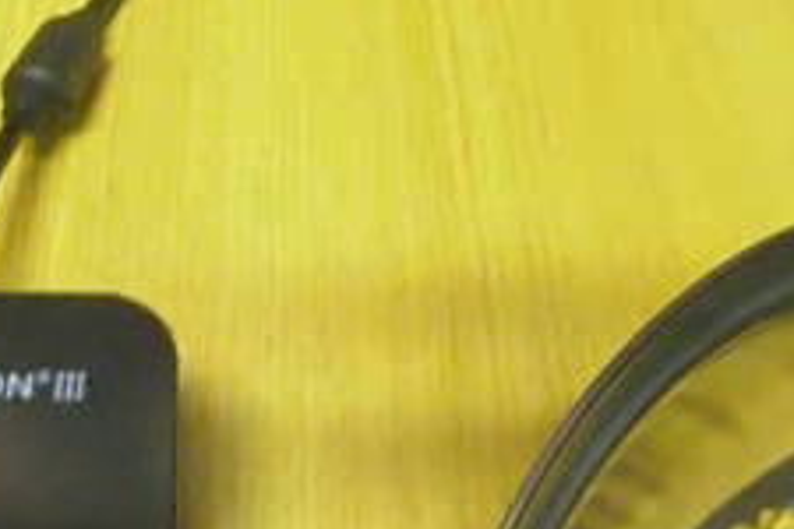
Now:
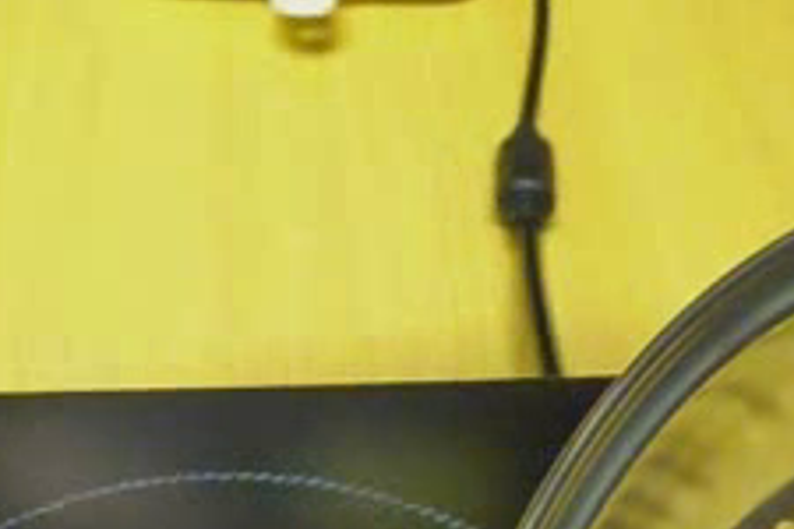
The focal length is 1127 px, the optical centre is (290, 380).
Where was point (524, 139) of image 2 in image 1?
[67, 24]
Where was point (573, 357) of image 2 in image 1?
[51, 262]
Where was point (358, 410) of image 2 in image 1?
out of view
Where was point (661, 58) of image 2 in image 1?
out of view
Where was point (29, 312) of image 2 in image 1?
out of view
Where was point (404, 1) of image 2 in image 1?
out of view
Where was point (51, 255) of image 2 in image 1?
out of view
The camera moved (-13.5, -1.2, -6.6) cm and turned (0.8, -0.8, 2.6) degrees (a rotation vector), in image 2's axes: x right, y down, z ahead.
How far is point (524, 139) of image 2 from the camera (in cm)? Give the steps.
Same point in image 1: (67, 24)
Lens distortion: too large to triangulate
Depth ≈ 35.4 cm
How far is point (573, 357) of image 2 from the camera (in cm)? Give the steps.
Same point in image 1: (51, 262)
Lens distortion: too large to triangulate
Depth ≈ 31.8 cm
